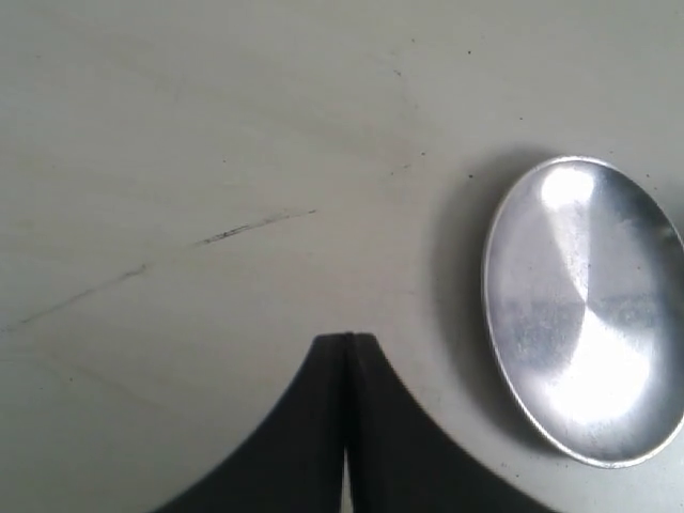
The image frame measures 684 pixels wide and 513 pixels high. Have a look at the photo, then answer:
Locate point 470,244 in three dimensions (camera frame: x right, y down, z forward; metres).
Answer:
(0.081, 0.007, 0.325)

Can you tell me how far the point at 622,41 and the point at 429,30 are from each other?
0.644 feet

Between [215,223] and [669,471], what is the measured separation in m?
0.346

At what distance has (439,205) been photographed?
32.1cm

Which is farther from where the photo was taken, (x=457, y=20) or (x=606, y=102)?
(x=606, y=102)

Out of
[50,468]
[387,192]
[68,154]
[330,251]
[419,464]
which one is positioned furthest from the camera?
[387,192]

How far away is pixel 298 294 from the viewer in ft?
0.888

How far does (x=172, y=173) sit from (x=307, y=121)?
80mm

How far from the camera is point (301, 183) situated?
284mm

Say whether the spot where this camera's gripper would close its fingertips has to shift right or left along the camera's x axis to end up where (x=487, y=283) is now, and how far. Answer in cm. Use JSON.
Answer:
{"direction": "right", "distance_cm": 8.6}

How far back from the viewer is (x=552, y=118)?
0.380 meters

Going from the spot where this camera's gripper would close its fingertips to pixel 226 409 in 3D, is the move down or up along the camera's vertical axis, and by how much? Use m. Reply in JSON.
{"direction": "down", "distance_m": 0.050}

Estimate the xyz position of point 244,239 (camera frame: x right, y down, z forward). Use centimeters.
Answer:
(-4.8, 0.4, 26.4)

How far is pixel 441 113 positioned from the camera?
0.337 m

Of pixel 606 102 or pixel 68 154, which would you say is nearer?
pixel 68 154

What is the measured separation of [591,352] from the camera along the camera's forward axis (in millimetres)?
348

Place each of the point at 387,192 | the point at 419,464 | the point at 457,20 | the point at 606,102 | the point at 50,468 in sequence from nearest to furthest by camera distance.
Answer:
the point at 419,464 < the point at 50,468 < the point at 387,192 < the point at 457,20 < the point at 606,102

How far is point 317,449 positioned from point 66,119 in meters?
0.223

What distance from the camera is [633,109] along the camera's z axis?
422mm

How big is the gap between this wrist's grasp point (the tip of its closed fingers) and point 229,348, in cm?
14.4

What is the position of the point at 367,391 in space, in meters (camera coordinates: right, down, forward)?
(0.005, 0.027, 0.090)

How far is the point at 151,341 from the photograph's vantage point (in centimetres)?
23.7

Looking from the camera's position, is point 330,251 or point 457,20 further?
point 457,20

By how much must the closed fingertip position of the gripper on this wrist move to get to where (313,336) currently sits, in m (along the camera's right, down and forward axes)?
(-0.015, 0.021, 0.150)

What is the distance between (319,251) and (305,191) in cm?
3.3

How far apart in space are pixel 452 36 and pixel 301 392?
0.320m

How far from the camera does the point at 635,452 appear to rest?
0.332 m
